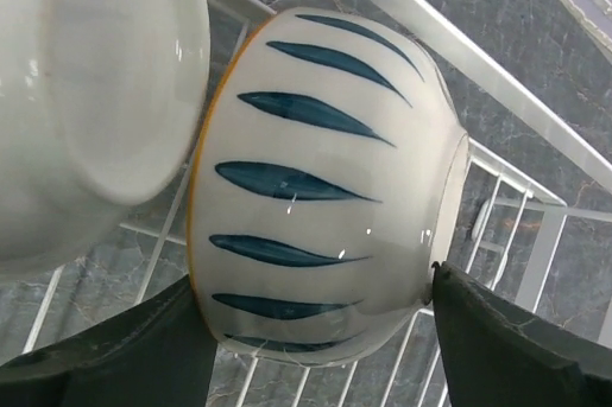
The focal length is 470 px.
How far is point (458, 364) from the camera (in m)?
0.115
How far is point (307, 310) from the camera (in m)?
0.110
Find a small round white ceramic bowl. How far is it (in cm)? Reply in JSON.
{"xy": [330, 157], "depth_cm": 10.5}
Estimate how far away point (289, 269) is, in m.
0.107
